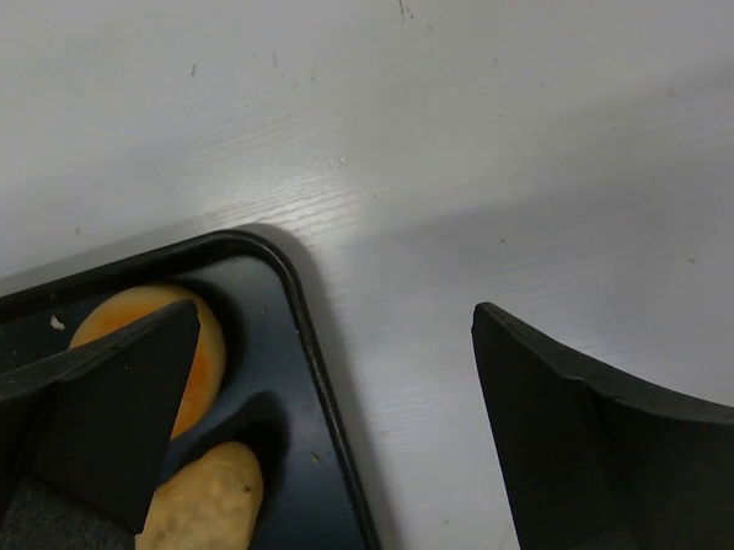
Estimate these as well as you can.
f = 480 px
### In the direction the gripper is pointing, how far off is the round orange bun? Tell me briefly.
I'd say 5.8 cm.

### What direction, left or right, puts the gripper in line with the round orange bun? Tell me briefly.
Left, judging by the image.

